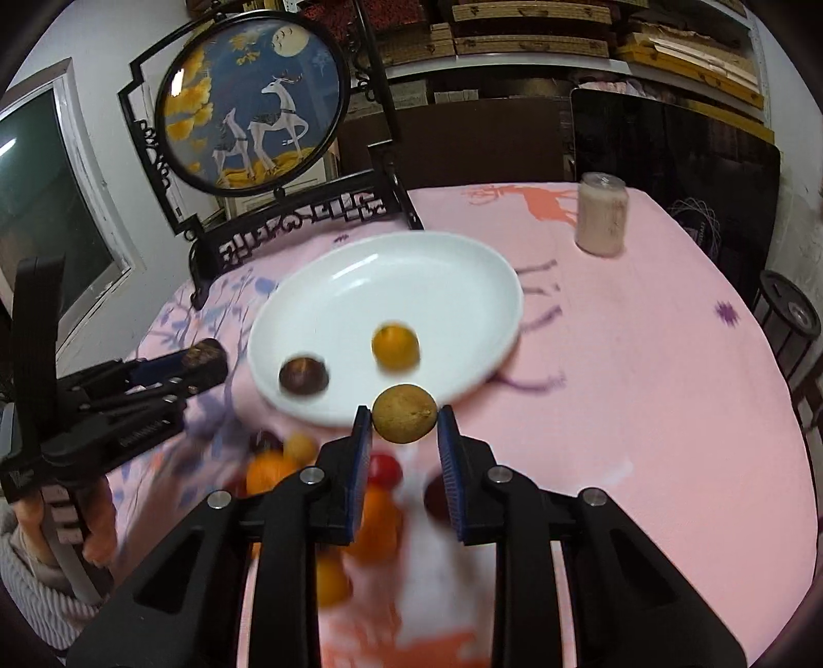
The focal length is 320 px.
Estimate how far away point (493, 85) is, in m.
0.837
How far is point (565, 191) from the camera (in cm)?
47.0
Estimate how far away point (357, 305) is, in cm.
33.1
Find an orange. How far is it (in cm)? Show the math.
Position in the image: (395, 346)
Endpoints: (395, 323), (395, 371)
Apparent size = 371 - 323 = 48 px
Actual size ≈ 3.7 cm
Distance from the camera = focal length * actual size / apparent size = 320 * 3.7 / 48 = 24.7 cm
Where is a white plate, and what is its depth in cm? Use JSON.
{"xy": [452, 288], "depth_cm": 31.6}
